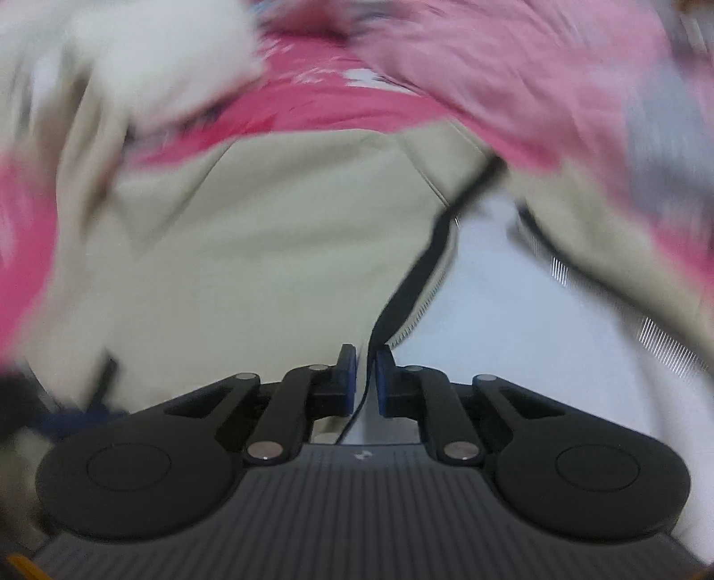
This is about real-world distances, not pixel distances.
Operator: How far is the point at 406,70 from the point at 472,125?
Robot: ~18.7 cm
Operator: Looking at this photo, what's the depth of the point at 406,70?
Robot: ~44.7 cm
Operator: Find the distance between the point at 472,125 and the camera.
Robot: ~34.7 cm
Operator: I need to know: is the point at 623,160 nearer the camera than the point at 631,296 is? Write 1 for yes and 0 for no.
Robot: 0
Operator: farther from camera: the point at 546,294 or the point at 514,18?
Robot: The point at 514,18
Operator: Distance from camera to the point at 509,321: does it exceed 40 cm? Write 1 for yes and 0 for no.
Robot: 0
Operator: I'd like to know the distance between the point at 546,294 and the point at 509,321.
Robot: ~3.6 cm
